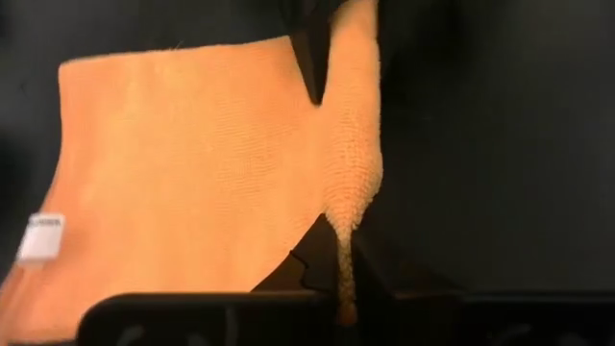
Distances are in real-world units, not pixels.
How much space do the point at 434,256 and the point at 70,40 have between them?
0.919 ft

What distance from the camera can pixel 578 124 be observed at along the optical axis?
0.540ft

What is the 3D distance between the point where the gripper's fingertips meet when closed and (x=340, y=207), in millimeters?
10

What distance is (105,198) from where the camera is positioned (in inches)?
6.54

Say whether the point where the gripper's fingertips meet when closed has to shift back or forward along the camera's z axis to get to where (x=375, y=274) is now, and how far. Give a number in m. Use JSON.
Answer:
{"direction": "back", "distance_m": 0.043}

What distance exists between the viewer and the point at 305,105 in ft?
0.521

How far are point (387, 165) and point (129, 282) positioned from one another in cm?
14.3

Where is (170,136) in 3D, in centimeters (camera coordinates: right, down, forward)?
(-7.7, -2.2, 17.2)

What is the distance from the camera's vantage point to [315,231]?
0.294ft

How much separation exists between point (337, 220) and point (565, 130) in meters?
0.149

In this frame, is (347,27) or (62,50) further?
(62,50)

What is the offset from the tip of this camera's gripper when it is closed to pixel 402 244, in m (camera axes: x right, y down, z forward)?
(0.036, 0.015, 0.045)

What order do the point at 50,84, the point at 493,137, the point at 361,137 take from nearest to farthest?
the point at 361,137 < the point at 493,137 < the point at 50,84

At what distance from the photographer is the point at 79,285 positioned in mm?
152

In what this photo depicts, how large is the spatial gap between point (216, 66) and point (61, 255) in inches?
5.12

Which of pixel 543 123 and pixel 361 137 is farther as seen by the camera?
pixel 543 123

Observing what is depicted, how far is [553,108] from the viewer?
169 mm

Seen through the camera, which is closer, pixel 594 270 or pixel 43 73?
pixel 594 270

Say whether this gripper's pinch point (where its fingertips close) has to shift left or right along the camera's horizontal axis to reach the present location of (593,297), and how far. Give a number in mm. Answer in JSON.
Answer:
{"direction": "right", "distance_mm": 22}

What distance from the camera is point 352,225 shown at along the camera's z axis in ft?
0.313

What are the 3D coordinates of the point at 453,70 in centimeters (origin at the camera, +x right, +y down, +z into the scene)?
(8.5, -6.2, 18.3)

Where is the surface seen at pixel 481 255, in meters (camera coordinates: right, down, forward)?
(0.083, 0.038, 0.149)

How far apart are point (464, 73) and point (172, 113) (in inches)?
6.74

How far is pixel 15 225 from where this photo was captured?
18.0 centimetres

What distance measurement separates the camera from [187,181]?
0.162 m

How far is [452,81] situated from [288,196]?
0.119m

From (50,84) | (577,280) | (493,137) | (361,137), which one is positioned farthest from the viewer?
(50,84)
